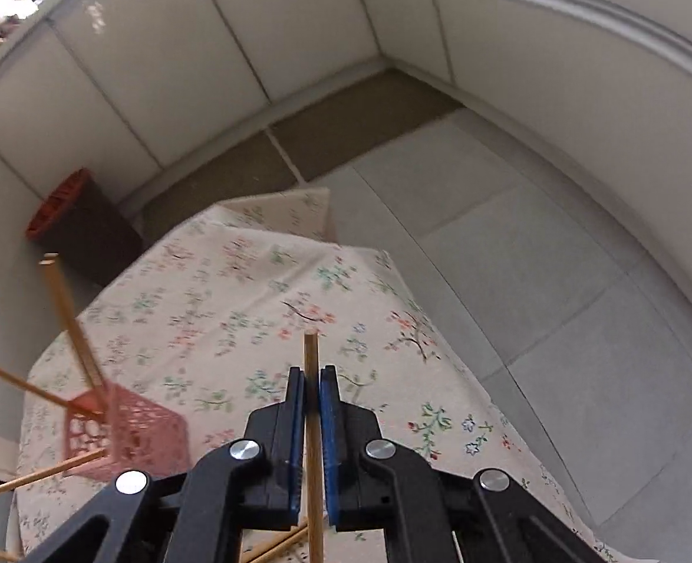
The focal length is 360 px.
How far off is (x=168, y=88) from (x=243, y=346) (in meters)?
0.888

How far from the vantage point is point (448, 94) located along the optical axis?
918 millimetres

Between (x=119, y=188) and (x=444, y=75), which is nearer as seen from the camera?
(x=444, y=75)

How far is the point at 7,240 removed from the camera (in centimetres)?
64.6

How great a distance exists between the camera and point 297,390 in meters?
0.108

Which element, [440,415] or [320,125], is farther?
[320,125]

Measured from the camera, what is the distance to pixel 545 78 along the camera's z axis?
19.48 inches

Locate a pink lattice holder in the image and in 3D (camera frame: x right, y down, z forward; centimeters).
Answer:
[125,432], at (-16.6, 11.5, 22.2)

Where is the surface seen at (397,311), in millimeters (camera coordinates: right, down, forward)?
(45, 26, 316)

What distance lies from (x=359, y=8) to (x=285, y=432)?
1182 mm

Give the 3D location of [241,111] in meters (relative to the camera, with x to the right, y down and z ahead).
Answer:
(-0.313, -0.529, 1.003)

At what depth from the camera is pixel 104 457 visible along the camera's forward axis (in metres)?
0.231

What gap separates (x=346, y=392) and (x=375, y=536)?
4.69 inches

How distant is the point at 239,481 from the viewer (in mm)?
70

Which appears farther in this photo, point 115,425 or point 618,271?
point 618,271

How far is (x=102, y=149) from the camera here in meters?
0.864

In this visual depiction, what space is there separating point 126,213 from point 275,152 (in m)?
0.565

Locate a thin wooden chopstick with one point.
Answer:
(312, 355)

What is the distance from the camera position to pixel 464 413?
0.248 meters
